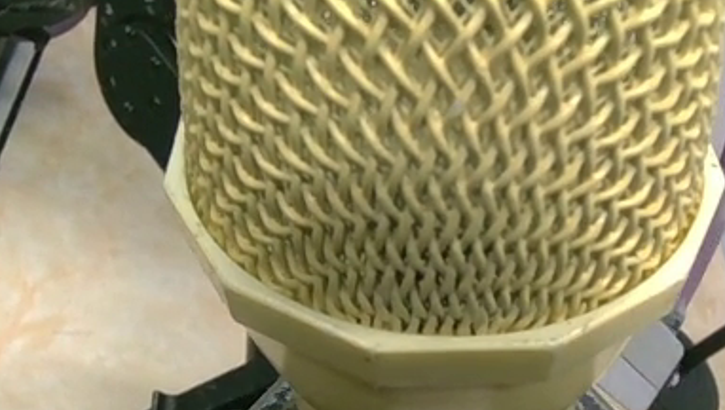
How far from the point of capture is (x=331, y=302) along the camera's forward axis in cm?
7.8

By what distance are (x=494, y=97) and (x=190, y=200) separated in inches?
1.40

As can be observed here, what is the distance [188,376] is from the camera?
442 mm

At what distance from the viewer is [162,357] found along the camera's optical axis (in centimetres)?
44.2

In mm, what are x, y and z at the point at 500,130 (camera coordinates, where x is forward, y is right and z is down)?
(67, 11, -6)

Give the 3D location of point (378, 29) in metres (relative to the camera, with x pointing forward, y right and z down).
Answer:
(0.066, 0.001, -0.014)

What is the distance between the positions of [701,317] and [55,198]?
1.960 ft

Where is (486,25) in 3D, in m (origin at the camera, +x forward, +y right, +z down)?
(0.066, 0.010, -0.014)

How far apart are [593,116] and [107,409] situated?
384 millimetres

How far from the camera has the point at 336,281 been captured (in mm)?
77

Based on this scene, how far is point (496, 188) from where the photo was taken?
0.069 m

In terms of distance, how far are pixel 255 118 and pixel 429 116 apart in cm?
1.6

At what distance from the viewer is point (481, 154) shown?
0.223 feet

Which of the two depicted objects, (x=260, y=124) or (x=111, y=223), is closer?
(x=260, y=124)

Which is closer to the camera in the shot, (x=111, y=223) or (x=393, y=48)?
(x=393, y=48)

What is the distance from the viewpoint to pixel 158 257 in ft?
1.576

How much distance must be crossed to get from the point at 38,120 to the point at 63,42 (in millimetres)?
73

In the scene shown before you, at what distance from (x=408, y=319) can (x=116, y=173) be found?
451 millimetres

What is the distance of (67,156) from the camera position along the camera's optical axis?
0.492 metres

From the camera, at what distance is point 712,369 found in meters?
0.732

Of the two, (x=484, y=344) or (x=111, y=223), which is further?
(x=111, y=223)
